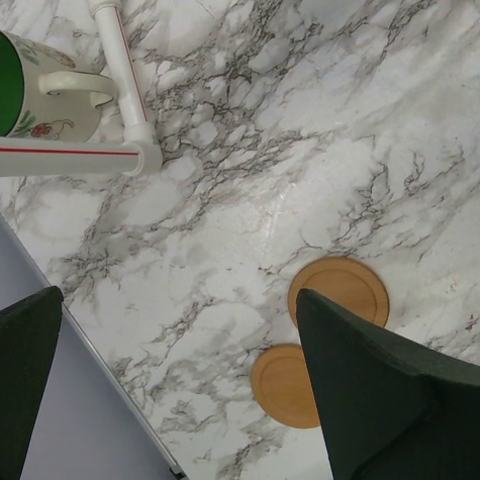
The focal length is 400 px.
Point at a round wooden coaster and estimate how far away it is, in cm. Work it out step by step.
Position in the image: (281, 388)
Edges: (272, 347), (290, 425)
Apparent span = sqrt((290 - 272)^2 + (425 - 347)^2) = 80 px
Real span: about 8.6 cm
Distance = focal length * real span / apparent span = 400 * 8.6 / 80 = 43.0 cm
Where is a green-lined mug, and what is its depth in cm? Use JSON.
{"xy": [14, 86], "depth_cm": 40.8}
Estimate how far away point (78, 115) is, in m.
0.41
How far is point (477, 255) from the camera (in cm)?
31.9
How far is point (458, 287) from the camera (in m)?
0.33
